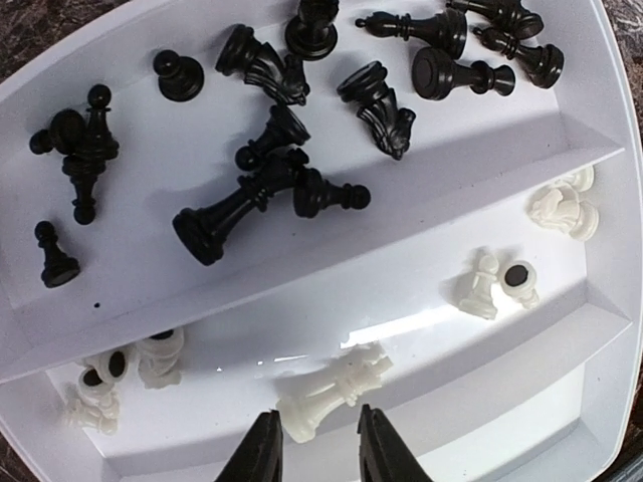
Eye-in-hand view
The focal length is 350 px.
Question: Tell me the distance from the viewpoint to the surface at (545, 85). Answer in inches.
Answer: In this image, the depth of the surface at (545, 85) is roughly 4.2 inches.

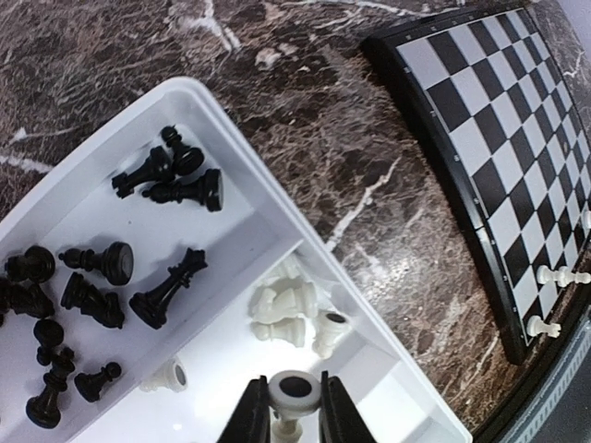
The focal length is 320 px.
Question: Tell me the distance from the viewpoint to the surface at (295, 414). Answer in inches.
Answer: In this image, the depth of the surface at (295, 414) is roughly 3.2 inches.

